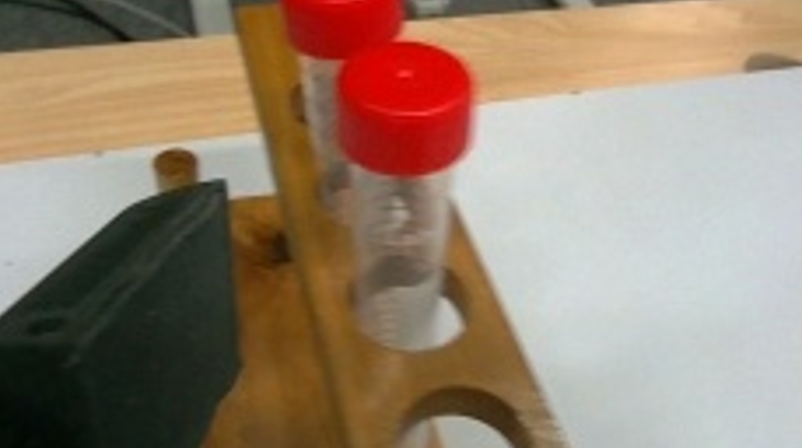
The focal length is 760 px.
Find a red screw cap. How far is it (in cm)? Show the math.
Location: (404, 82)
Edge pixels: (341, 108), (471, 108)
Apparent size = 471 - 341 = 130 px
Real size ≈ 1.9 cm
Depth = focal length · real size / apparent size = 760 · 1.9 / 130 = 11.1 cm
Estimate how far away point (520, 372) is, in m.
0.134
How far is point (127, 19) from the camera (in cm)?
138.7
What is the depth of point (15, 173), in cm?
26.1
